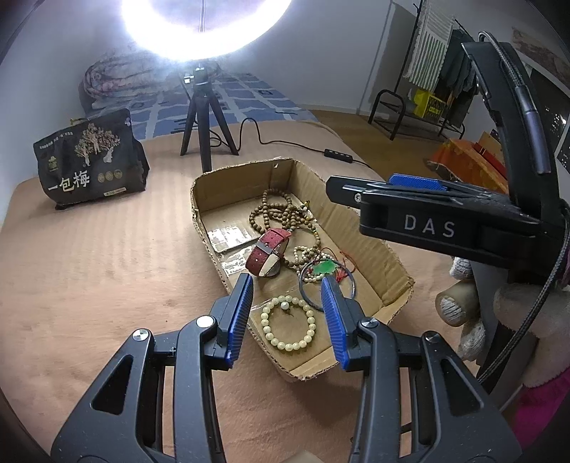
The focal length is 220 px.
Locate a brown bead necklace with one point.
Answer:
[274, 210]

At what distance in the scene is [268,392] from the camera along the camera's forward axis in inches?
6.57

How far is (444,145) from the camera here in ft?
3.924

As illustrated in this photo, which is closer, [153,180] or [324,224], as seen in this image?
[324,224]

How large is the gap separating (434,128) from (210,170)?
3053 mm

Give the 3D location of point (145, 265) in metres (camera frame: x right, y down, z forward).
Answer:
(-0.177, 0.052, 0.234)

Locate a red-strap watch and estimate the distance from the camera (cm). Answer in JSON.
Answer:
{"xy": [268, 249], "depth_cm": 21.5}

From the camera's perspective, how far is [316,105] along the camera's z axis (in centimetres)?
171.9

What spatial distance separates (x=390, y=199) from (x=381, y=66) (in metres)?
2.271

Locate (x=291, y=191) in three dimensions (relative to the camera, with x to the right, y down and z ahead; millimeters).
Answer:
(10, -54, 358)

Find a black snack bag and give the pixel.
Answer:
[89, 164]

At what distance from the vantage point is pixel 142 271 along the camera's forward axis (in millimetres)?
228

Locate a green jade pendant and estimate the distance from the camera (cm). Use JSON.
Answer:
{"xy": [326, 266], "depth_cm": 26.1}

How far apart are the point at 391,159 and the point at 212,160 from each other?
1309 mm

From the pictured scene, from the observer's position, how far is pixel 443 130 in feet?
7.497

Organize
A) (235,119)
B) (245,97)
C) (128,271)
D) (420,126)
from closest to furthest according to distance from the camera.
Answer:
(128,271)
(235,119)
(245,97)
(420,126)

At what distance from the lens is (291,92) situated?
1.552 m

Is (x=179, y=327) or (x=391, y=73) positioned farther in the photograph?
(x=391, y=73)

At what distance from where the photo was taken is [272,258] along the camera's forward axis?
267 millimetres

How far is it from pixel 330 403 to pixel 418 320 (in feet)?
0.529

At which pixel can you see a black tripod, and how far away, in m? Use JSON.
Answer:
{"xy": [202, 117], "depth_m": 0.310}

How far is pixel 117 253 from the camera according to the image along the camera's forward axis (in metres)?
0.235

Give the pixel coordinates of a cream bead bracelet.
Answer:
(289,346)
